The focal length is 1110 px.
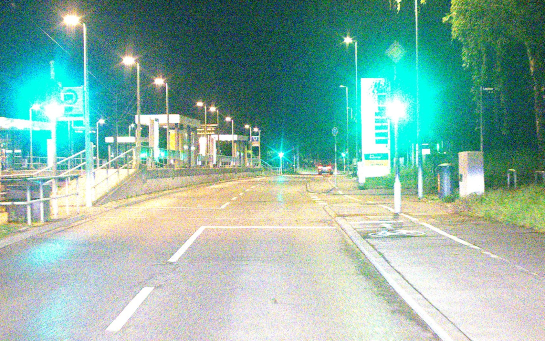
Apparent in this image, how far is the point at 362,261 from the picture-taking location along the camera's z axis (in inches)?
603

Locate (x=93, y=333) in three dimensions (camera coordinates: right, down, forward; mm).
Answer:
(-1466, 1327, 9082)

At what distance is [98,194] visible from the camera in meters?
30.7

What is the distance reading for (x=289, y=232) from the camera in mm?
20632

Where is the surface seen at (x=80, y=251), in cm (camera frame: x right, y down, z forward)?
(-285, 119, 1645)

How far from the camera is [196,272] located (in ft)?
44.7

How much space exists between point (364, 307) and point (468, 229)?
29.8ft

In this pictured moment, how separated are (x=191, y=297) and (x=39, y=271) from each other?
9.84ft

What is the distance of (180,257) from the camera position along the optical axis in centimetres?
1548

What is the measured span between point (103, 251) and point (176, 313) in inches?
253

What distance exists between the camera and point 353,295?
38.5 feet

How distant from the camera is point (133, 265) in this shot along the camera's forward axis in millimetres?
14413

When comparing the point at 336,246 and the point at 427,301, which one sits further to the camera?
the point at 336,246

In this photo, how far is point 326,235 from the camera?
19936 mm

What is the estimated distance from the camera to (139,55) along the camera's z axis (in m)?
42.0

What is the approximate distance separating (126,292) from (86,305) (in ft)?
3.33

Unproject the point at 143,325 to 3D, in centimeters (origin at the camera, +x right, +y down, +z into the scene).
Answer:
(-111, 132, 952)

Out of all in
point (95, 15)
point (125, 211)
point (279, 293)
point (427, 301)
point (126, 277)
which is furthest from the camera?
point (95, 15)

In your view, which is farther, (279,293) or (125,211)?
(125,211)

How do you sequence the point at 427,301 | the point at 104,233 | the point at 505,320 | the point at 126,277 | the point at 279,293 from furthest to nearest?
the point at 104,233 → the point at 126,277 → the point at 279,293 → the point at 427,301 → the point at 505,320

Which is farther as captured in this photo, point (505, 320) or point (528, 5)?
point (528, 5)

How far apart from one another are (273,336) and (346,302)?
2.29 m

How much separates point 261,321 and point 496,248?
6790mm
